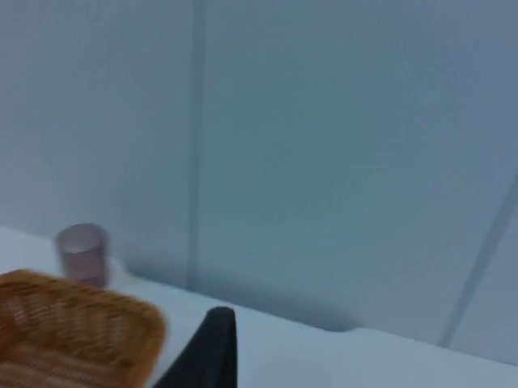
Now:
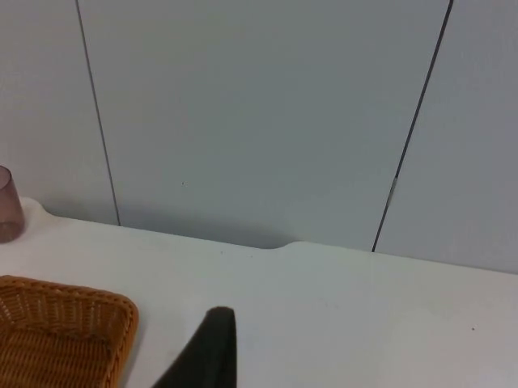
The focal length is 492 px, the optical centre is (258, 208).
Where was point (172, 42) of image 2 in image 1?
[268, 128]
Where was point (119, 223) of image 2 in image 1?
[191, 288]
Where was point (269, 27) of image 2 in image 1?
[360, 120]
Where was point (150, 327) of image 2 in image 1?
out of view
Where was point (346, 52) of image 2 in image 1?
[433, 148]
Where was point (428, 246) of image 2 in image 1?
[506, 348]
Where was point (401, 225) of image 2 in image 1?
[479, 322]
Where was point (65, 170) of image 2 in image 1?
[152, 233]
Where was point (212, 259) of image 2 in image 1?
[280, 334]
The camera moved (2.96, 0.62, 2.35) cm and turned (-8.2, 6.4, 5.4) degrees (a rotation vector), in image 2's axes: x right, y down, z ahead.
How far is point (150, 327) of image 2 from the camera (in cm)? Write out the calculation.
In image 1: out of view, so can't triangulate
Estimated depth ≈ 62.8 cm
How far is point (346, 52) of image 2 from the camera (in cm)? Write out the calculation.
In image 1: (433, 148)
Lens distortion: small
With the camera's turn undone = (433, 148) rotated by (8.2, -6.4, -5.4) degrees = (368, 64)
Disparity in x = 368 − 346 = 22 px
Pixels from centre = 368 − 258 = 110 px
Depth = (focal length × move right − pixels from centre × move ahead) ÷ disparity = (492 × 2.96 − 110 × 2.35) ÷ 22 = (1456.32 − 258.5) ÷ 22 = 1197.82 ÷ 22 = 54.4 cm
